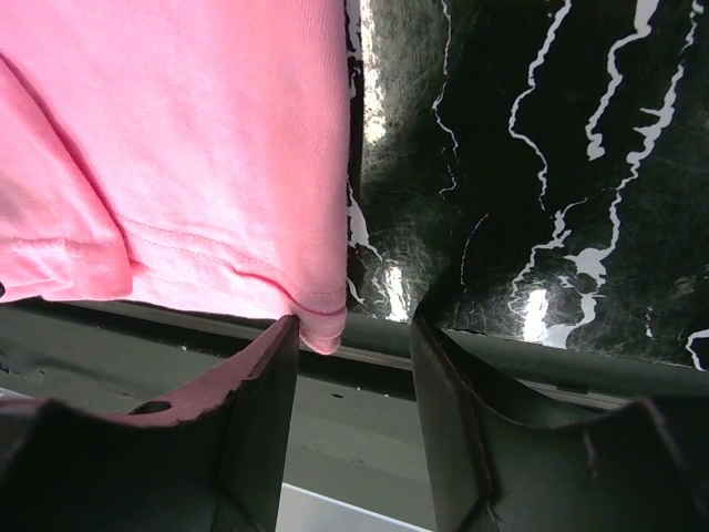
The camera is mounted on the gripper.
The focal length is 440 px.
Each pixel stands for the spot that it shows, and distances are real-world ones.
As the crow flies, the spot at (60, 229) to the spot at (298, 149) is 117 mm.
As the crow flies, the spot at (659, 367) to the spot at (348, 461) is 156 mm.
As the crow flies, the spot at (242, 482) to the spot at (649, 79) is 109 mm.
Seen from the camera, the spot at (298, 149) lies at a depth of 116 mm.
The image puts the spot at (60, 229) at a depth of 170 mm.
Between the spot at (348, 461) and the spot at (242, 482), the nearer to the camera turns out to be the spot at (242, 482).
